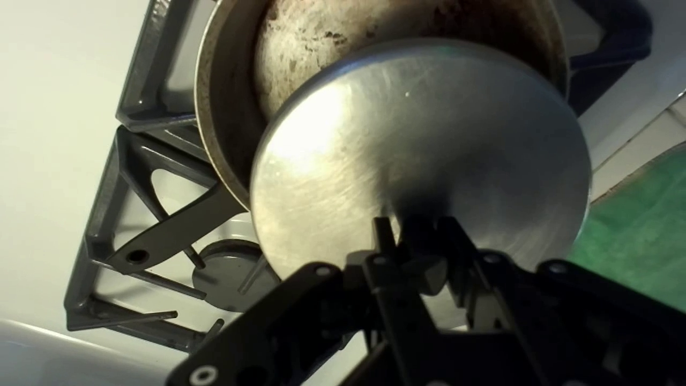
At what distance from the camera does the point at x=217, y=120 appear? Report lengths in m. 0.189 meters.
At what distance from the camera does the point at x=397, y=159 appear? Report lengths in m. 0.156 meters.
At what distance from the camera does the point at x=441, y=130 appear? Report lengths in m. 0.150 meters.
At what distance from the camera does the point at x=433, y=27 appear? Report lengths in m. 0.199 meters.
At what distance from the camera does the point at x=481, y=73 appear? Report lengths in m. 0.138 meters.
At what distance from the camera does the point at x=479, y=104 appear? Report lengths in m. 0.144 meters.
